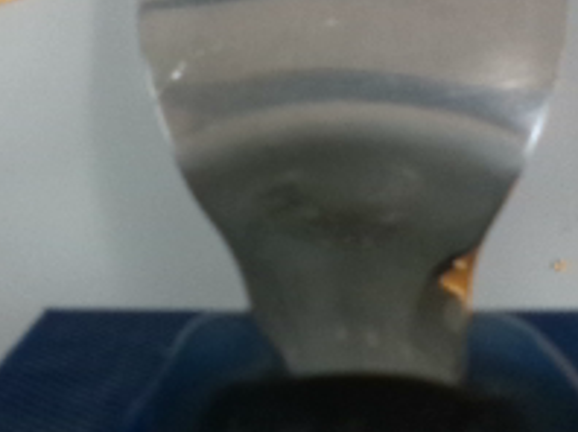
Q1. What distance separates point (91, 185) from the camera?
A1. about 5.7 in

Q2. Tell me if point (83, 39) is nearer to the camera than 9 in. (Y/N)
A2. Y

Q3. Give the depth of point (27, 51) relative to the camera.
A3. about 6.0 in

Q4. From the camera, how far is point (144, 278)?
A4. about 5.5 in

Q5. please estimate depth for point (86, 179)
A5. about 5.7 in

